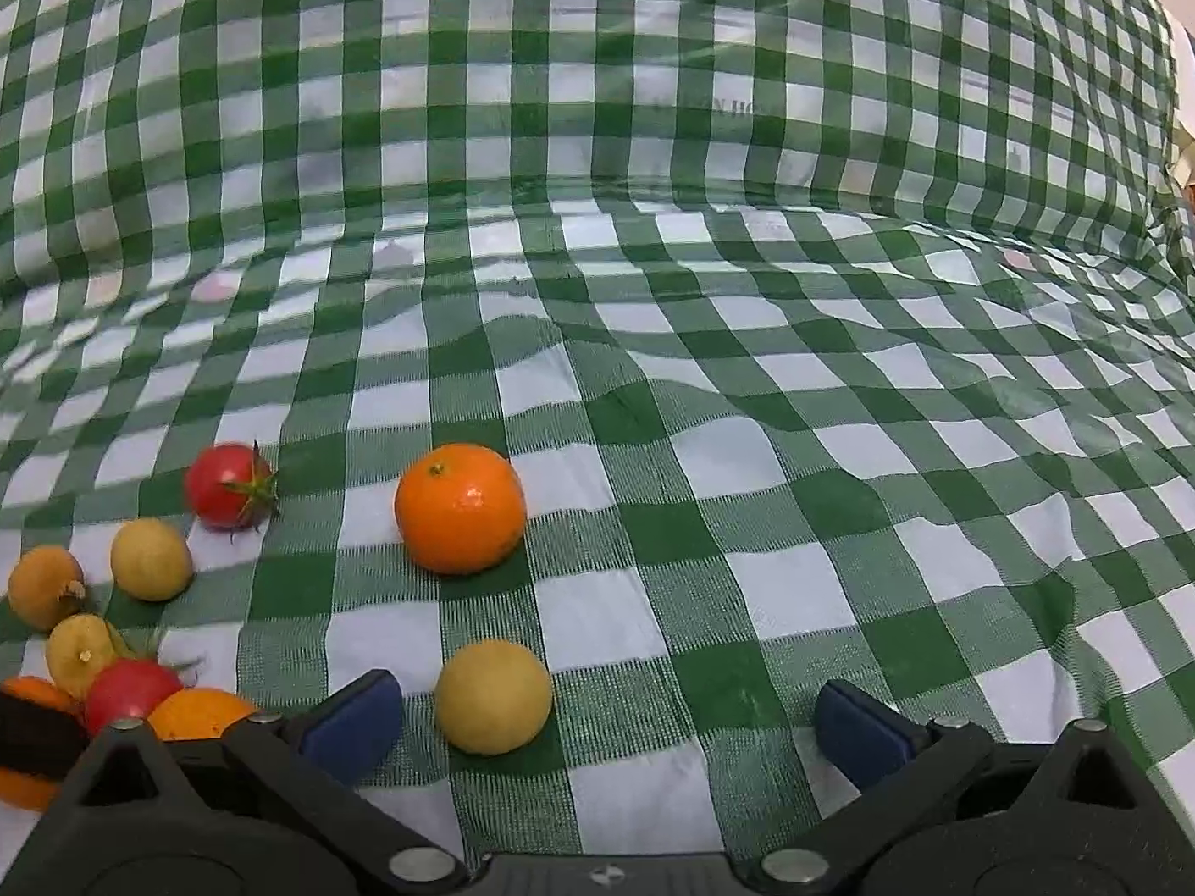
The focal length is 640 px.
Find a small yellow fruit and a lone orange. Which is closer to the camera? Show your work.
Small yellow fruit: at (493, 697), depth ≈ 13.5 cm
Lone orange: at (459, 509), depth ≈ 17.0 cm
Comparison: 13.5 < 17.0
Closer: small yellow fruit
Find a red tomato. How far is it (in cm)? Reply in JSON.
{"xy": [226, 485], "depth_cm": 18.3}
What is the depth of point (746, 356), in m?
0.274
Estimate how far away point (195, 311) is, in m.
0.307
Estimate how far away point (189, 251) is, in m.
0.360
